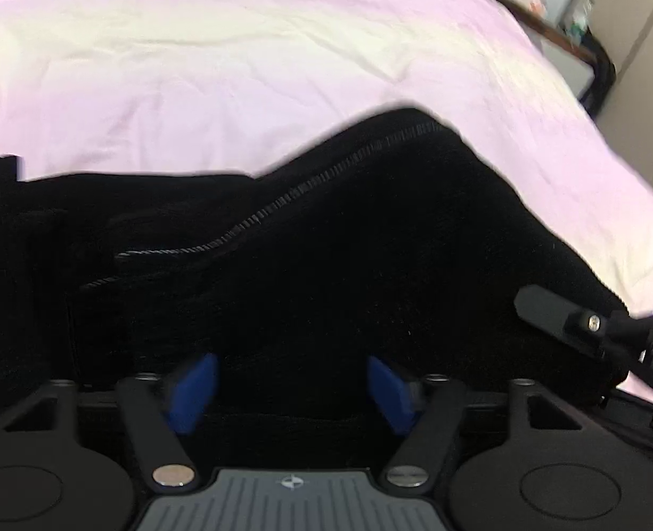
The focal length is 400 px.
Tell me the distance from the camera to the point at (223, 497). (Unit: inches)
approximately 2.2 inches

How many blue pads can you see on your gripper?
Two

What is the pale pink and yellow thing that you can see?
It is a sheet or cover with soft bands of pink and yellow.

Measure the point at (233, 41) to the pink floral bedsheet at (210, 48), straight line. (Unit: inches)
approximately 1.5 inches

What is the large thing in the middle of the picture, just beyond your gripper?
A piece of black fabric

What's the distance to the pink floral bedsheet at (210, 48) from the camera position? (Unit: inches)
approximately 15.9 inches

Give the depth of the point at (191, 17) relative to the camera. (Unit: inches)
approximately 17.5 inches

